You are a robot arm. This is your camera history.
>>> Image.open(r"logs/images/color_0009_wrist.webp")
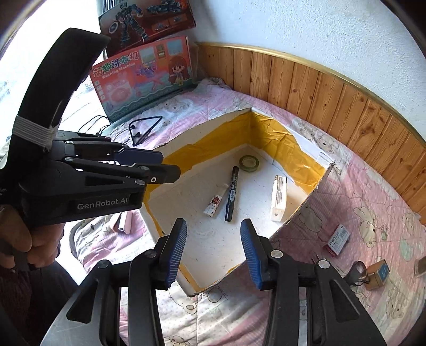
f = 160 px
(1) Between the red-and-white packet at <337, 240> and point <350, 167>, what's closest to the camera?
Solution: The red-and-white packet at <337, 240>.
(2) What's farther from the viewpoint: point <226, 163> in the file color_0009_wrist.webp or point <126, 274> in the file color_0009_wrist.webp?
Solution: Point <226, 163> in the file color_0009_wrist.webp.
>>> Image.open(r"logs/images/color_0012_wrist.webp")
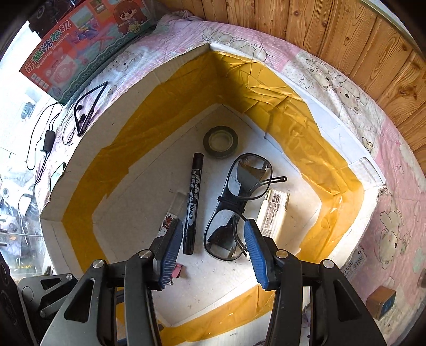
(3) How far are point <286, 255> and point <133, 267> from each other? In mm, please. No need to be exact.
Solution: 76 millimetres.
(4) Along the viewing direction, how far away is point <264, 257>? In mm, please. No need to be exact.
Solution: 73 millimetres.
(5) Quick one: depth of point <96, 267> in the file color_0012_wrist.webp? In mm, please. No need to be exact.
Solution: 57 millimetres.
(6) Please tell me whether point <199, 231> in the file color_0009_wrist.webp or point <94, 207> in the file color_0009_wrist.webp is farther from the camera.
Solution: Point <199, 231> in the file color_0009_wrist.webp.
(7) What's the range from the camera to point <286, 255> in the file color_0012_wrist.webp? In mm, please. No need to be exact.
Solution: 72 millimetres.
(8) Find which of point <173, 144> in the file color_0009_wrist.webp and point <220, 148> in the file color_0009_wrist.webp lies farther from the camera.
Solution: Point <220, 148> in the file color_0009_wrist.webp.
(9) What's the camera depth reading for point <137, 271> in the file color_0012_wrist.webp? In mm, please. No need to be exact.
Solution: 60 millimetres.
